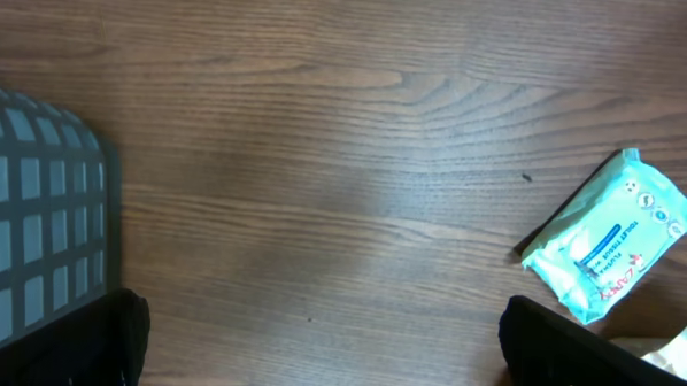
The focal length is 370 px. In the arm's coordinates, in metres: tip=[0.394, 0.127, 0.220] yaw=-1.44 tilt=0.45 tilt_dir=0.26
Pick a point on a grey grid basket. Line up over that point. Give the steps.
Grey grid basket: pixel (32, 255)
Going straight down, the gripper lands at: (336, 217)
Error right in the picture ~ -0.174 m
Error up in the picture ~ -0.012 m
Picture right, in the arm's axes = (cos(yaw), sin(yaw)) = (cos(-1.44), sin(-1.44)) = (0.130, -0.991)
Picture up, in the arm's axes = (-sin(yaw), cos(yaw)) = (0.991, 0.130)
Move = error right * picture right + error up * picture up = -0.174 * (0.130, -0.991) + (-0.012) * (0.991, 0.130) = (-0.035, 0.171) m
New position = tip + move = (0.394, 0.127) + (-0.035, 0.171) = (0.359, 0.298) m
Length of the move = sqrt((-0.035)**2 + 0.171**2) = 0.175 m
Lined up already (within 0.02 m)? 0.175 >= 0.02, so no
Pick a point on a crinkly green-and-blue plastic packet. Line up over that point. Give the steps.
Crinkly green-and-blue plastic packet: pixel (601, 242)
Going straight down, the gripper lands at: (336, 217)
Error right in the picture ~ 0.200 m
Error up in the picture ~ -0.013 m
Picture right, in the arm's axes = (cos(yaw), sin(yaw)) = (cos(-1.44), sin(-1.44)) = (0.130, -0.991)
Picture up, in the arm's axes = (-sin(yaw), cos(yaw)) = (0.991, 0.130)
Move = error right * picture right + error up * picture up = 0.200 * (0.130, -0.991) + (-0.013) * (0.991, 0.130) = (0.013, -0.200) m
New position = tip + move = (0.394, 0.127) + (0.013, -0.200) = (0.407, -0.073) m
Length of the move = sqrt(0.013**2 + (-0.200)**2) = 0.200 m
Lined up already (within 0.02 m)? 0.200 >= 0.02, so no
